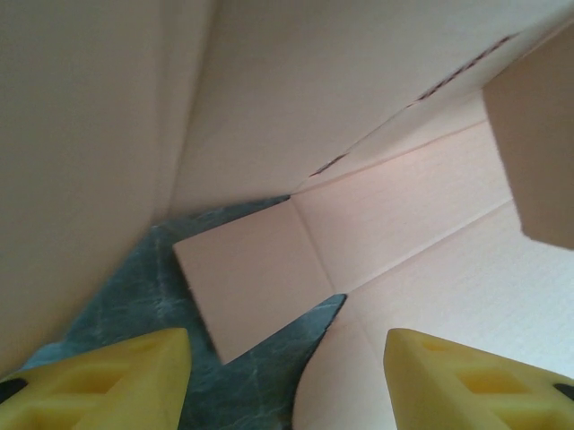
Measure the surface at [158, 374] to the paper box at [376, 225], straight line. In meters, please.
0.090 m

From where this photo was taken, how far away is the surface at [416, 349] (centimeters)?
7.7 cm

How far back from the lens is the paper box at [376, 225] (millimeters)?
132 mm

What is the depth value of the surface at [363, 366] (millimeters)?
119 mm

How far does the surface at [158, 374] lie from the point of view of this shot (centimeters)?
7.4 cm

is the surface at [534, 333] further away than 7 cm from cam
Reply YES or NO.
YES

